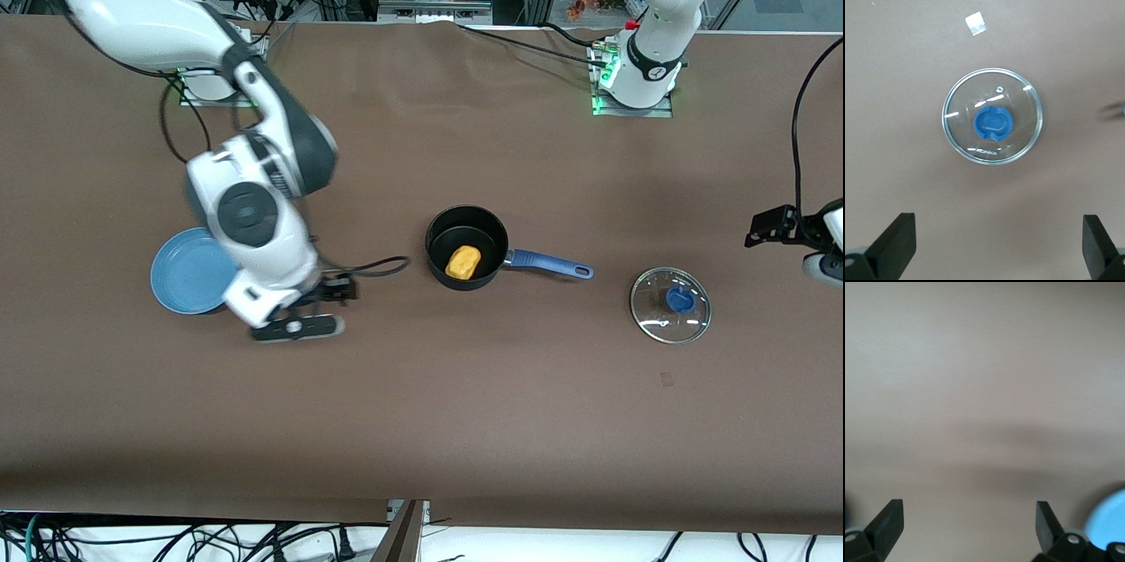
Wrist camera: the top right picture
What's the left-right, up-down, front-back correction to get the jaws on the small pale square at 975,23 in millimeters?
left: 60 millimeters, then up: 181 millimeters, then forward: 315 millimeters
